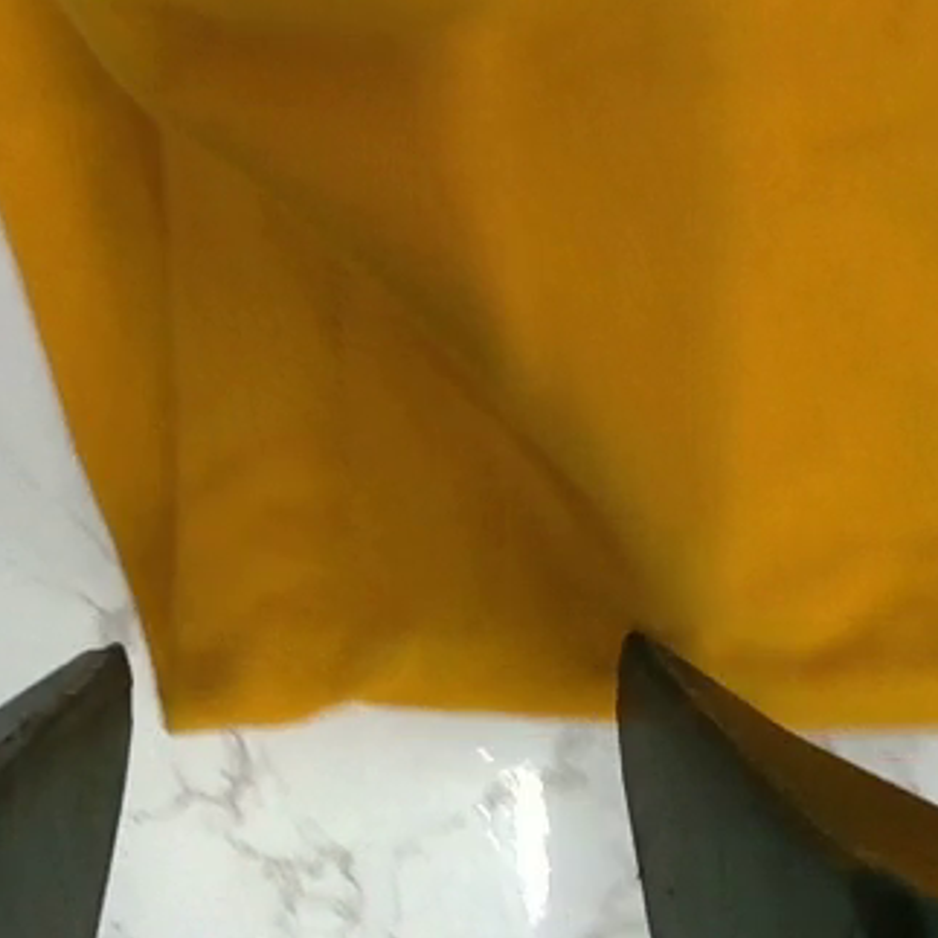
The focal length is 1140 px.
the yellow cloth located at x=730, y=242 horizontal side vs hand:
Right
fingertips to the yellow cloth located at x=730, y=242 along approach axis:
20 millimeters
